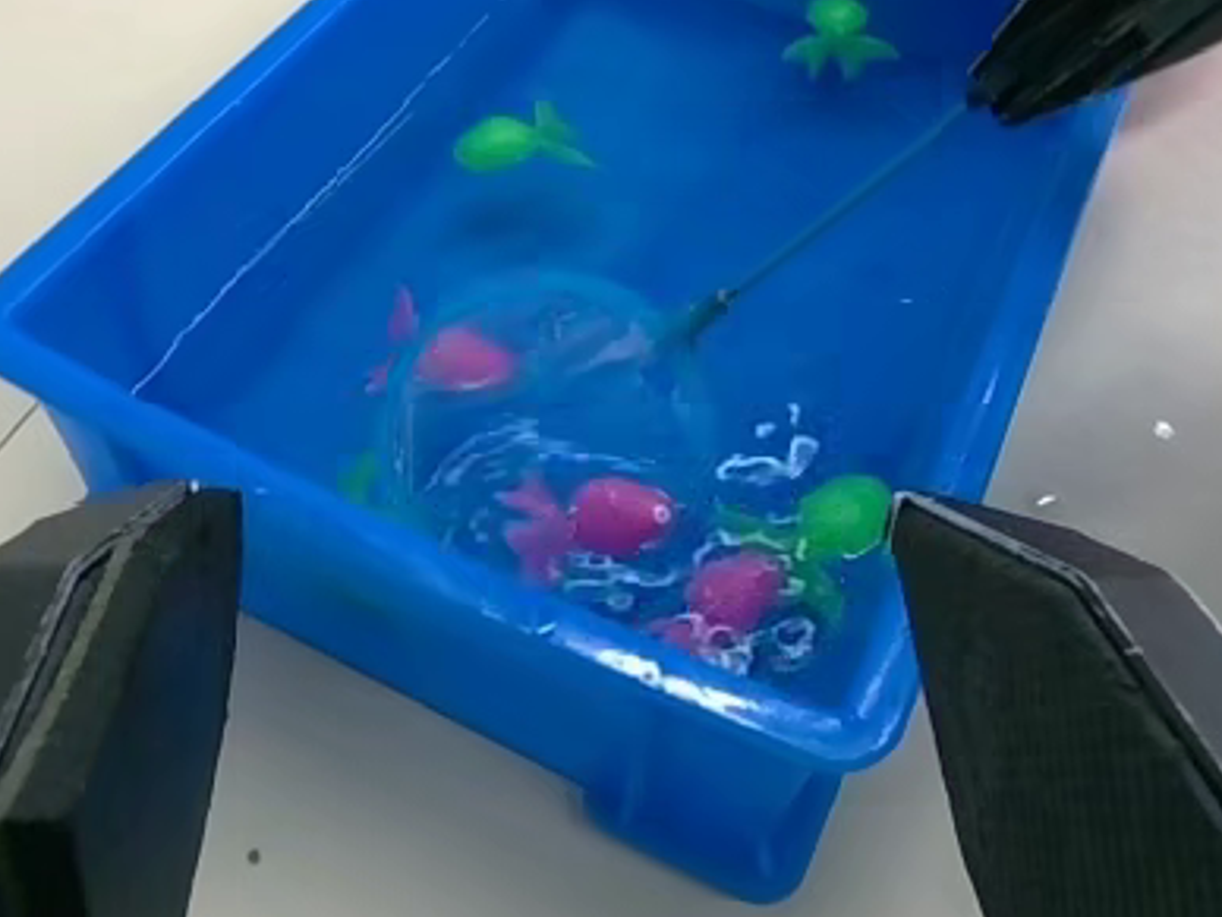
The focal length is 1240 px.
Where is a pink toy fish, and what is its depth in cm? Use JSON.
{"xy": [738, 587], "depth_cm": 26.0}
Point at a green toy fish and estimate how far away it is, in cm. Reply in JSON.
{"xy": [836, 14], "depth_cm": 38.7}
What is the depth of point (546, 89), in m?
0.383
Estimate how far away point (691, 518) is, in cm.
27.4
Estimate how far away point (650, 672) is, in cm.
19.6
